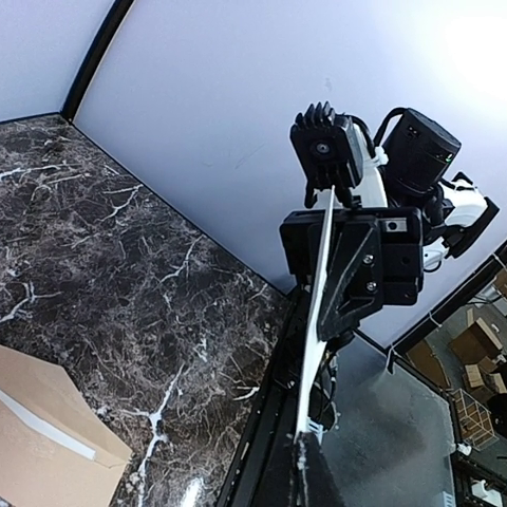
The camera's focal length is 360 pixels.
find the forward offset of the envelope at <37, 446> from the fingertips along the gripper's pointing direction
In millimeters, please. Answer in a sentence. Ignoring sideways offset, the envelope at <37, 446> is ahead of the fingertips along the gripper's axis by 100 mm.
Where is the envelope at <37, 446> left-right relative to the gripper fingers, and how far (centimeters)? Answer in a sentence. The lateral shift required before the jaws line up with the envelope at <37, 446> is 25.3 cm to the left.
